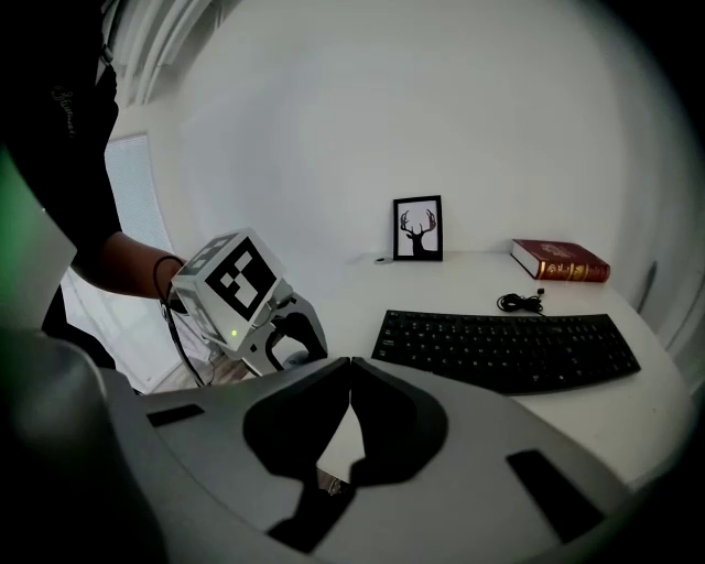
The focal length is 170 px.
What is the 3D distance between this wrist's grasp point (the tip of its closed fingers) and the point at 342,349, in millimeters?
151

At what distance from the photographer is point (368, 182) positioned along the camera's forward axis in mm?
519

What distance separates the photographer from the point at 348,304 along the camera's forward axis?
0.36 m

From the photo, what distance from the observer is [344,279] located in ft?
1.54

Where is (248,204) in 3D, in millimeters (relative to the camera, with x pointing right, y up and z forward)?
(-598, 423, 808)

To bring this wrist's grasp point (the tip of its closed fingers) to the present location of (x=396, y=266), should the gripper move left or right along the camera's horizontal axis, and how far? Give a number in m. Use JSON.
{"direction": "right", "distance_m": 0.133}

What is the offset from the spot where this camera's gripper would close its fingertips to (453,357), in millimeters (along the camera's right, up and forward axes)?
(131, -45, 72)

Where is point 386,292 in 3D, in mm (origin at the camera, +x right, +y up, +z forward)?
(73, -31, 371)

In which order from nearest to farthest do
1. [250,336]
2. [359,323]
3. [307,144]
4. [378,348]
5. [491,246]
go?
[250,336] < [378,348] < [359,323] < [491,246] < [307,144]

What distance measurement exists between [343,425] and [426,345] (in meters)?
0.14

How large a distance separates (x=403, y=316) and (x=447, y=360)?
0.329 feet

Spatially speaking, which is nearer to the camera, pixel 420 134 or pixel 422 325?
pixel 422 325

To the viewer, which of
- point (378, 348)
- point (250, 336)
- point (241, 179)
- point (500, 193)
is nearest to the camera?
point (250, 336)

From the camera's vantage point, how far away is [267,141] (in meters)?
0.58

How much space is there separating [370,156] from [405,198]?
18.2 cm

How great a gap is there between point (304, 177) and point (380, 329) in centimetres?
64.8

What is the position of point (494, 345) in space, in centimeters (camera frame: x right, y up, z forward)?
(18.5, -8.8, 17.2)

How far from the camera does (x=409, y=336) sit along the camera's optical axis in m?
0.22

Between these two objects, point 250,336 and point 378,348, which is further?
point 378,348

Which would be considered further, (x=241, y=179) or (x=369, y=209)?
(x=241, y=179)

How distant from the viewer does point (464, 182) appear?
0.40m

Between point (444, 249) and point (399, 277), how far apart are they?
0.23 m

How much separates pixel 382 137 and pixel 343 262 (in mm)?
496

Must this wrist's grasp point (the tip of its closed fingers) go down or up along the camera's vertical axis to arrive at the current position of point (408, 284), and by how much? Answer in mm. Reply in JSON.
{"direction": "up", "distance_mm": 39}

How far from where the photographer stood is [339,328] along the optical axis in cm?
29.2

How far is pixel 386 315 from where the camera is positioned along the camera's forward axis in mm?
275

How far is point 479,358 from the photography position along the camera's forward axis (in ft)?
0.54
